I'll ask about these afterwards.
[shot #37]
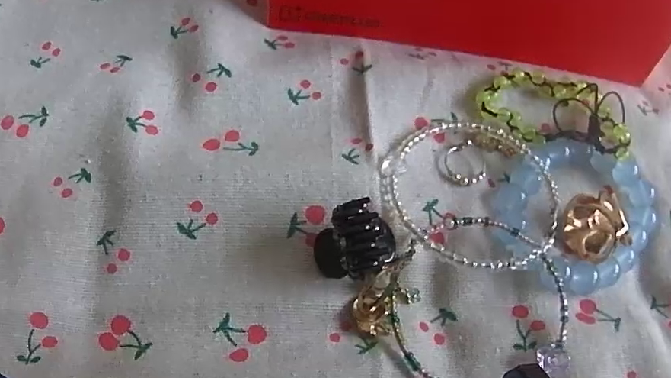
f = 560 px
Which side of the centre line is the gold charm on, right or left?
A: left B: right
B
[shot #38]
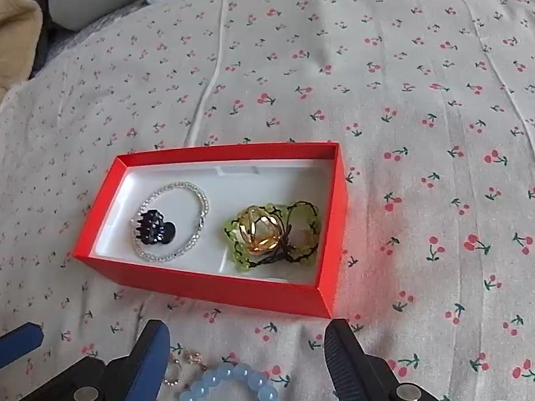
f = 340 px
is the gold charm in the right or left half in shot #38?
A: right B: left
B
